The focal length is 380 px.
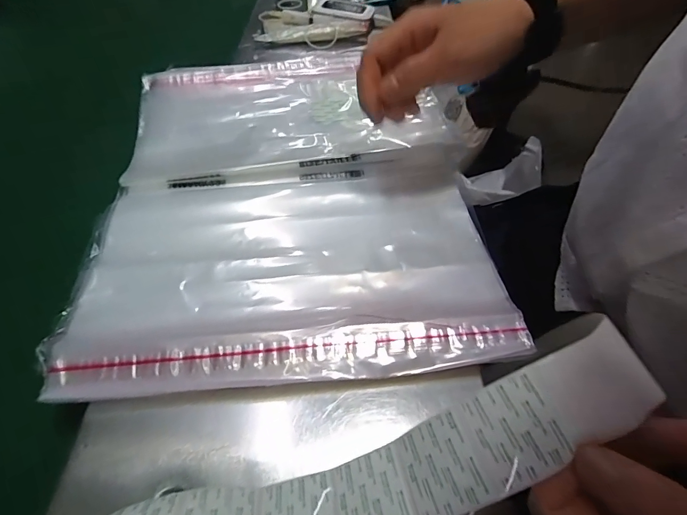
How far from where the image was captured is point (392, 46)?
274 mm

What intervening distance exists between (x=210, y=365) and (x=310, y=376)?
0.203ft

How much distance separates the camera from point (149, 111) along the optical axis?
416mm

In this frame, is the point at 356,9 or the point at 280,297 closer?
the point at 280,297

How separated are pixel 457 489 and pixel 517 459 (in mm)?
28

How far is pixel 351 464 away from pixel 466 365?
0.087 m

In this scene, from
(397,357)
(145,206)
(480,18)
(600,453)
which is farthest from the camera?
(145,206)

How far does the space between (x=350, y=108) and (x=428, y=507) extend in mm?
368

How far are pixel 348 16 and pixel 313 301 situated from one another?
534 mm

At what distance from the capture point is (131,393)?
0.224 m

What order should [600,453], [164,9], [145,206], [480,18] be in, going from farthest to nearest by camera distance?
[164,9] > [145,206] > [480,18] > [600,453]

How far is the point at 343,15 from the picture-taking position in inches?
23.86

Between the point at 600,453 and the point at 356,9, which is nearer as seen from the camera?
the point at 600,453

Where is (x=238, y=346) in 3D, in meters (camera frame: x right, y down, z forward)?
(-0.065, 0.056, 0.238)

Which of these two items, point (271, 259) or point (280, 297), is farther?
point (271, 259)

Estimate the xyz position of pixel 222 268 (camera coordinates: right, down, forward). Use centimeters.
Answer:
(-9.1, 0.8, 28.7)

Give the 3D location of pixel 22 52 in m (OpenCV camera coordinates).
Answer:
(-0.615, -0.393, 0.732)

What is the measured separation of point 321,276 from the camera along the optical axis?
0.924 feet

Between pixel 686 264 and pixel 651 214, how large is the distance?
31 millimetres

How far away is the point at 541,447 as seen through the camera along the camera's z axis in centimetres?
15.7

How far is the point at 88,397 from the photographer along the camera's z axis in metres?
0.221

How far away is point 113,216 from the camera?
0.316 m

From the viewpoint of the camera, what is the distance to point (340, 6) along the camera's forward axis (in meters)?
0.620
